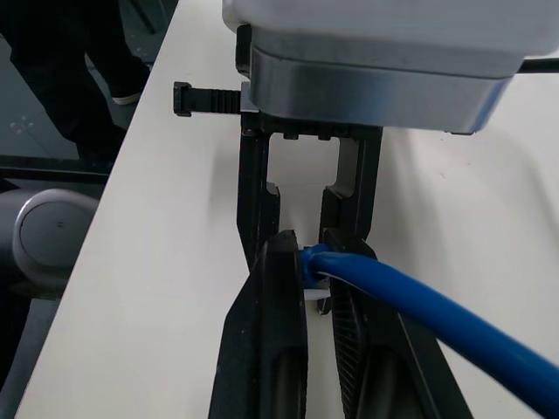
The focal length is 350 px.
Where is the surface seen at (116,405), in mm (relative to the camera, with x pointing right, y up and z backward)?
(-61, -74, -130)

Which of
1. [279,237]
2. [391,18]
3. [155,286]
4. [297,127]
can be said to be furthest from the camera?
[155,286]

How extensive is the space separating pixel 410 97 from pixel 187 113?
3.15 inches

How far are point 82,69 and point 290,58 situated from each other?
2.967ft

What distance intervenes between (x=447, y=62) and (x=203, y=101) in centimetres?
8.1

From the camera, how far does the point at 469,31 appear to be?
0.183 feet

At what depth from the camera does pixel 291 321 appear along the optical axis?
6.2 cm

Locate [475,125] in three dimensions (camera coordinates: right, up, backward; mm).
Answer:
(41, 18, -71)

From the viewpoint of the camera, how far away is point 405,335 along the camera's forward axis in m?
0.061

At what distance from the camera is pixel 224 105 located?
0.119 metres

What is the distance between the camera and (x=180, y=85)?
0.118 meters

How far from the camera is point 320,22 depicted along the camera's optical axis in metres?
0.055

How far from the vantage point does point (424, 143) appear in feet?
0.607

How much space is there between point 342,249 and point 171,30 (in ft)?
0.706

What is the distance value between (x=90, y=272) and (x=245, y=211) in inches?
3.37

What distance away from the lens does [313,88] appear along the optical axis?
0.066 m

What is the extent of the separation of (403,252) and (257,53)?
12.1 cm

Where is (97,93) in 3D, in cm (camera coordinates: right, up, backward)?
(-43.2, 28.3, -82.9)

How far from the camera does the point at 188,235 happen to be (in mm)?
162

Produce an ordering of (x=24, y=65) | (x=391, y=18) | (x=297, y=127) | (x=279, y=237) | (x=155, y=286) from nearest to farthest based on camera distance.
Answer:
(x=391, y=18) → (x=279, y=237) → (x=297, y=127) → (x=155, y=286) → (x=24, y=65)

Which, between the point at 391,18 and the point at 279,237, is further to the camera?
the point at 279,237

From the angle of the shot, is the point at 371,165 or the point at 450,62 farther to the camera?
the point at 371,165

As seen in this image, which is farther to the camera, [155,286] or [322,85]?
[155,286]
